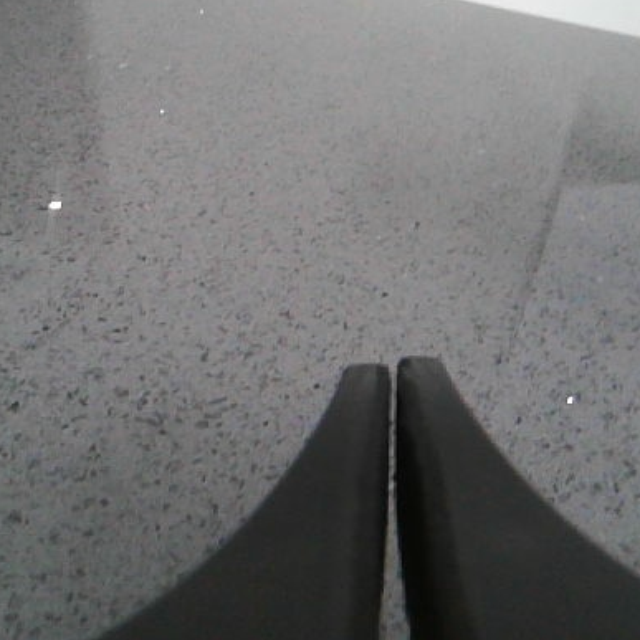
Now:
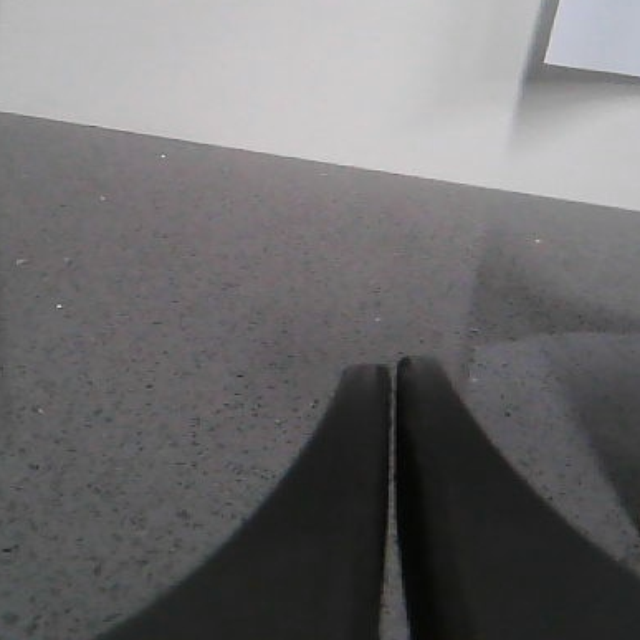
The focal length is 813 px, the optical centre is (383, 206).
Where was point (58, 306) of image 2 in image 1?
[161, 112]
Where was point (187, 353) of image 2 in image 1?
[289, 166]
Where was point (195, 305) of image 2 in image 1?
[296, 121]
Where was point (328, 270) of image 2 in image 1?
[431, 98]
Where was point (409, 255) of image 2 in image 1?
[515, 90]
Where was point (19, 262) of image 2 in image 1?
[121, 66]
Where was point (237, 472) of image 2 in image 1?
[338, 281]
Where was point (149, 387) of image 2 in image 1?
[251, 195]
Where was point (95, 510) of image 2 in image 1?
[200, 302]
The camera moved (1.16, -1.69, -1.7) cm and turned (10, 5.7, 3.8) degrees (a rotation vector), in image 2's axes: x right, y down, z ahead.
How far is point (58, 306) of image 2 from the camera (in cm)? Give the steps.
Match in image 1: (161, 112)
Lens distortion: small
Corrected for the turn = (161, 112) rotated by (-10, -5.7, -3.8) degrees = (71, 272)
Shift in y = 272 - 306 = -34 px
Pixels from centre = 272 - 206 = 66 px
Depth = (focal length · move down - pixels from centre · move ahead) / shift = (813 · (-1.69) - 66 · (-1.7)) / (-34) = (-1373.97 - (-112.2)) / (-34) = -1261.77 / (-34) = 37.1 cm
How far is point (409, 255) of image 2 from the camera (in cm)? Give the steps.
Match in image 1: (515, 90)
Lens distortion: small
Corrected for the turn = (515, 90) rotated by (-10, -5.7, -3.8) degrees = (429, 228)
Shift in y = 228 - 255 = -27 px
Pixels from centre = 228 - 206 = 22 px
Depth = (focal length · move down - pixels from centre · move ahead) / shift = (813 · (-1.69) - 22 · (-1.7)) / (-27) = (-1373.97 - (-37.4)) / (-27) = -1336.57 / (-27) = 49.5 cm
